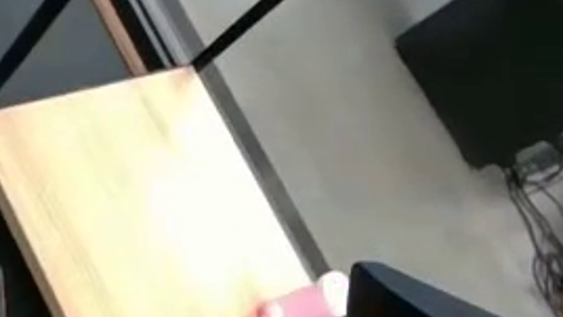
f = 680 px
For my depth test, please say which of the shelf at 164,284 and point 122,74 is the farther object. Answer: point 122,74
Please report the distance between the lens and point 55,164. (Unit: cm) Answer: 39.0
